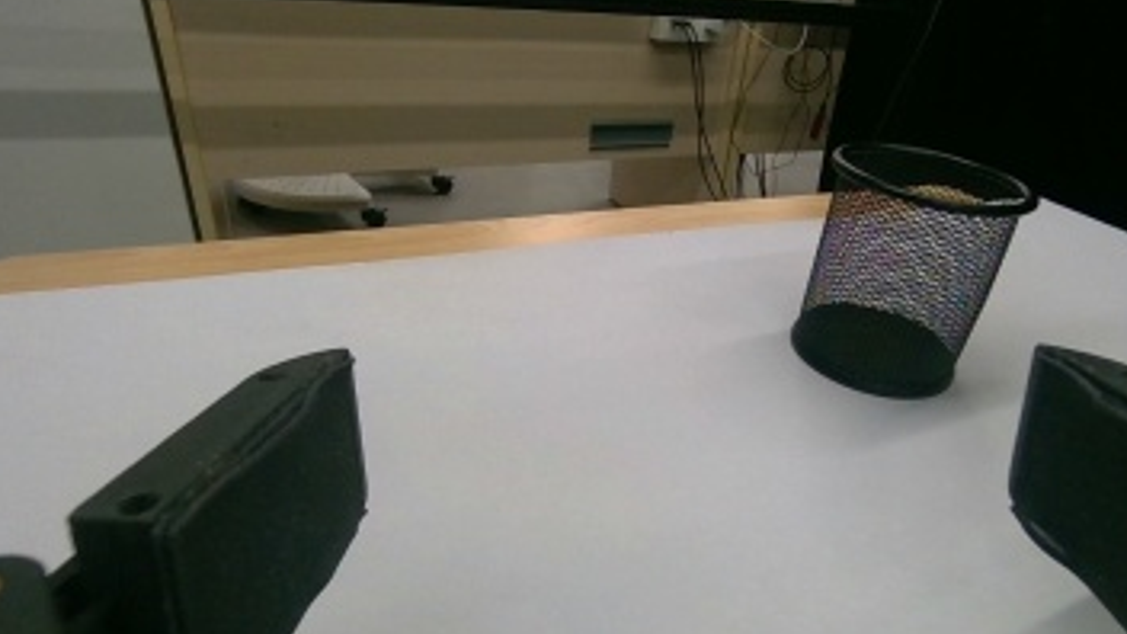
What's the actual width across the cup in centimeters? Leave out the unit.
7.6

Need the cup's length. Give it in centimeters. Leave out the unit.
11.9

